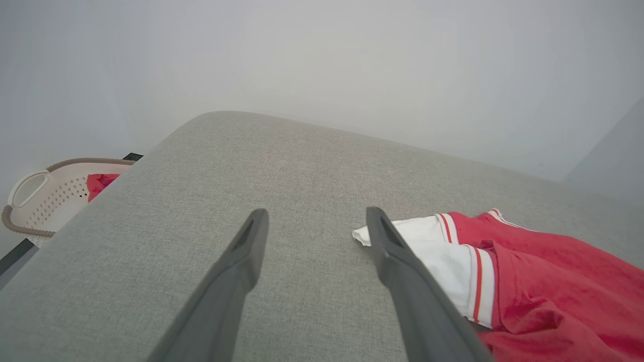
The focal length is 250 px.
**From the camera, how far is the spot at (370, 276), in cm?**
24.4 centimeters

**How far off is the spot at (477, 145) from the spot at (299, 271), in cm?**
64.8 centimeters

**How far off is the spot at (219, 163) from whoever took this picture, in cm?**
34.9 centimeters

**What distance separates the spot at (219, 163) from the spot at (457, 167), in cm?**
38.1 centimeters

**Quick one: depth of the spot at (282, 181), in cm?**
33.3 centimeters

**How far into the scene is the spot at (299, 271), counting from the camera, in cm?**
23.9 centimeters

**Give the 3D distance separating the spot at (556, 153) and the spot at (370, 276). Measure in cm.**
75.2 centimeters

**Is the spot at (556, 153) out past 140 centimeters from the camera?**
No

